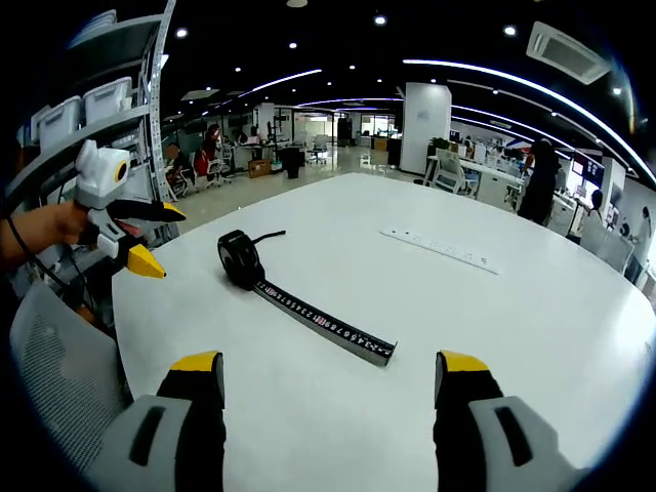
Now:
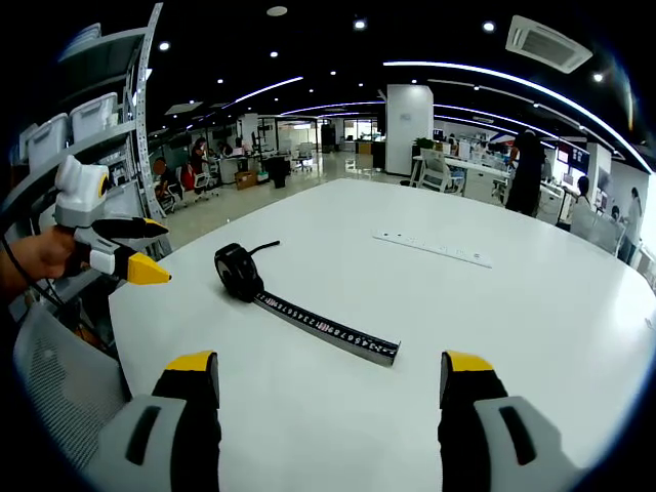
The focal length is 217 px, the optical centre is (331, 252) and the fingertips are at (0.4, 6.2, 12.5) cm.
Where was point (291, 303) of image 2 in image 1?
[290, 294]
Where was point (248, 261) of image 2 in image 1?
[250, 249]
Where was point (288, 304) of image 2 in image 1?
[287, 295]
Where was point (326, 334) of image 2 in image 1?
[323, 329]
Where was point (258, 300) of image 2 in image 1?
[258, 289]
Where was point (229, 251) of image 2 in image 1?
[232, 238]
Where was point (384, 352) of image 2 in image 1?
[379, 352]
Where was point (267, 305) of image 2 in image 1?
[266, 295]
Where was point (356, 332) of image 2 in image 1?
[352, 329]
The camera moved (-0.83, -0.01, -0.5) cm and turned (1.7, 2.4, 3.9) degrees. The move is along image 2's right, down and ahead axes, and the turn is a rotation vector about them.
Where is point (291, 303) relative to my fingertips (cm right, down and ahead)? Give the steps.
Match in image 1: (290, 294)
Lens distortion: small
With the camera's turn undone = (290, 294) rotated by (-1.7, -2.4, -3.9) degrees = (283, 304)
Parallax in x = 283 - 291 = -8 px, too small to triangulate
Depth by eye ≈ 31.2 cm
Right of the camera ≈ -6.0 cm
Down from the camera ≈ 7.6 cm
Offset = (right, down, depth) - fingertips = (-6.0, 7.6, 31.2) - (0.4, 6.2, 12.5) = (-6.4, 1.4, 18.7) cm
Would the fingertips close on that exact spot? no
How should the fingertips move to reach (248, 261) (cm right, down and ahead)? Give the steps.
Match in image 1: (250, 249)
Lens distortion: small
With the camera's turn undone = (250, 249) rotated by (-1.7, -2.4, -3.9) degrees = (240, 261)
Parallax in x = 240 - 248 = -8 px, too small to triangulate
Depth by eye ≈ 32.4 cm
Right of the camera ≈ -13.1 cm
Down from the camera ≈ 1.4 cm
Offset = (right, down, depth) - fingertips = (-13.1, 1.4, 32.4) - (0.4, 6.2, 12.5) = (-13.5, -4.8, 19.9) cm
Would the fingertips close on that exact spot? no
